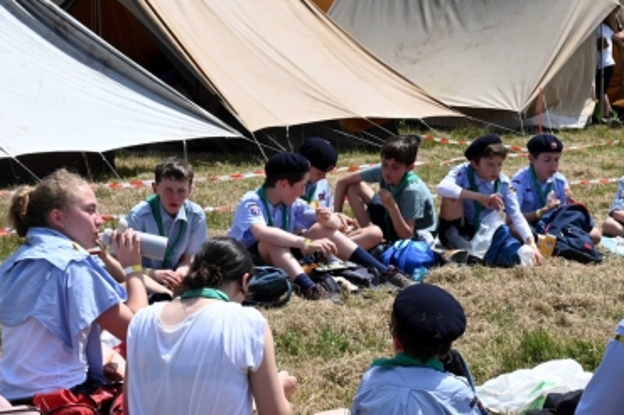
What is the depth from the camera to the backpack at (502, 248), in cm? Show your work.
Edges: (503, 224), (503, 267)
Real span across the view ≈ 26.5 cm
Span in pixels = 267 - 224 = 43 px
Focal length ≈ 1180 px
Depth = focal length * real span / span in pixels = 1180 * 26.5 / 43 = 727.2 cm
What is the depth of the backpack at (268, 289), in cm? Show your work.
Edges: (247, 288), (293, 288)
Real span across the view ≈ 23.8 cm
Span in pixels = 293 - 247 = 46 px
Depth = focal length * real span / span in pixels = 1180 * 23.8 / 46 = 610.5 cm
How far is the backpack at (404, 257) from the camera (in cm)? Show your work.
Edges: (388, 245), (431, 266)
Real span across the view ≈ 28.7 cm
Span in pixels = sqrt((431 - 388)^2 + (266 - 245)^2) = 48 px
Depth = focal length * real span / span in pixels = 1180 * 28.7 / 48 = 705.5 cm
